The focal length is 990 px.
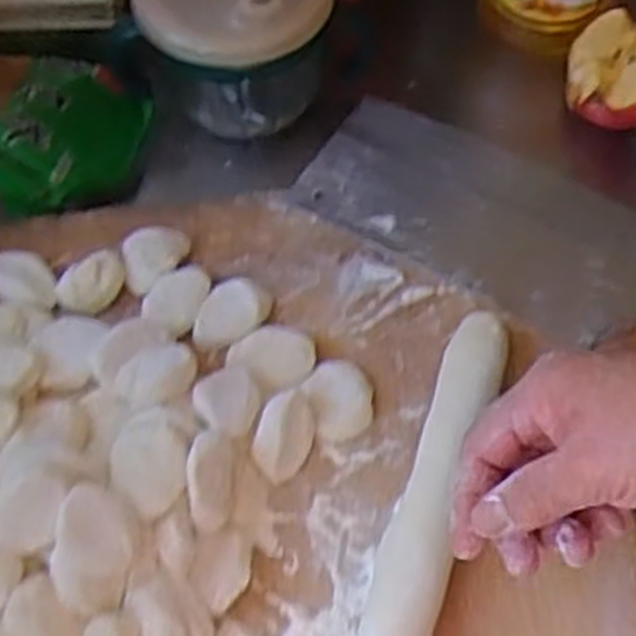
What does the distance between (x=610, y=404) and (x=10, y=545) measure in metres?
0.249

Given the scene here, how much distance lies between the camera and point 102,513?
411 millimetres

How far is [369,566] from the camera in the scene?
44.2cm

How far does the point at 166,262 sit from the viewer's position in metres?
0.514

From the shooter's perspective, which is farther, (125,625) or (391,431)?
(391,431)

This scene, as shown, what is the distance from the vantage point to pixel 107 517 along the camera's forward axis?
0.411 m

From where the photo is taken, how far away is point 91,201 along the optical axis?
54.9 centimetres

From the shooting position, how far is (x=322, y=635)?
425 millimetres

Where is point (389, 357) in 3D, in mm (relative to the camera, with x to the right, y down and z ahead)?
(36, 20, 494)

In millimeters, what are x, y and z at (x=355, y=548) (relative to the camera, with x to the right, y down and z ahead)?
(17, 103, 446)

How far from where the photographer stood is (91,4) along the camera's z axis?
1.899 feet

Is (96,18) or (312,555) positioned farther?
(96,18)

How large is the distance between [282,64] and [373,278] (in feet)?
0.406

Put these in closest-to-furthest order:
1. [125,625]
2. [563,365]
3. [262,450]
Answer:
1. [563,365]
2. [125,625]
3. [262,450]

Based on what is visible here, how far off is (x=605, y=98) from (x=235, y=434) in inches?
11.25

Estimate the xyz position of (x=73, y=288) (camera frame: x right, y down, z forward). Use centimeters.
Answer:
(-12.3, -1.5, 50.9)

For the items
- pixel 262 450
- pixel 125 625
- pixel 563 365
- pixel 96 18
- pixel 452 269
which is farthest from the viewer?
pixel 96 18

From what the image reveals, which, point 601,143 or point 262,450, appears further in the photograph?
point 601,143

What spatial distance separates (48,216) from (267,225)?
0.396 feet

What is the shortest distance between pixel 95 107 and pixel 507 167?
0.235 m

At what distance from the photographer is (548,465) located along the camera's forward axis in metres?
0.356

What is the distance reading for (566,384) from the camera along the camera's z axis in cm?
35.9

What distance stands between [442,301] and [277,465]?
0.403 feet
